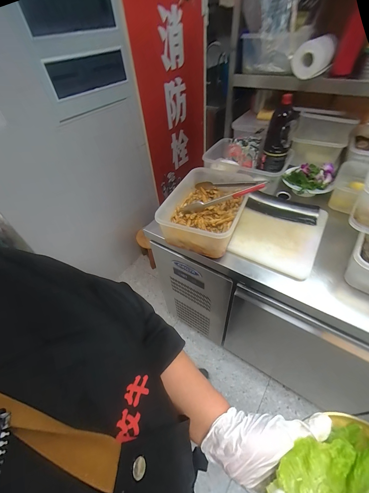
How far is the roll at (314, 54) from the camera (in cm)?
73.5
